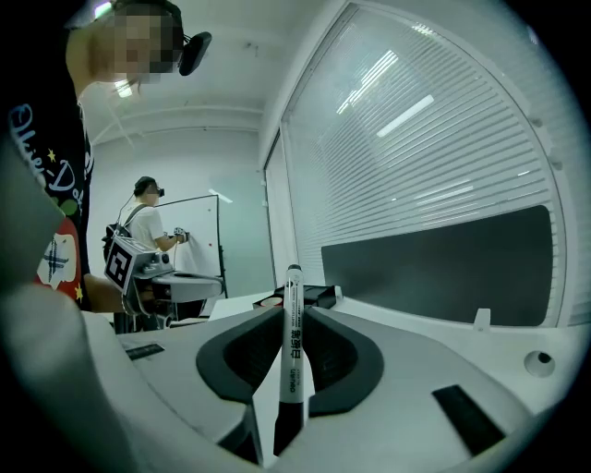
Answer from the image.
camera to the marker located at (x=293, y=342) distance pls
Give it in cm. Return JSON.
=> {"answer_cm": 9.3}
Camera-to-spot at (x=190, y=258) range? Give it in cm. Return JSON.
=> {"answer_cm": 124.6}
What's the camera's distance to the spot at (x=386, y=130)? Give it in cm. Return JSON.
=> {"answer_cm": 35.5}
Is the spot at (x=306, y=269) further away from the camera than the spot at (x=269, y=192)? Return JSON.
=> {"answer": false}
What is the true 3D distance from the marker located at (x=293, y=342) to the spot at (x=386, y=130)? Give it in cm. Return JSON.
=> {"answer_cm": 59.7}
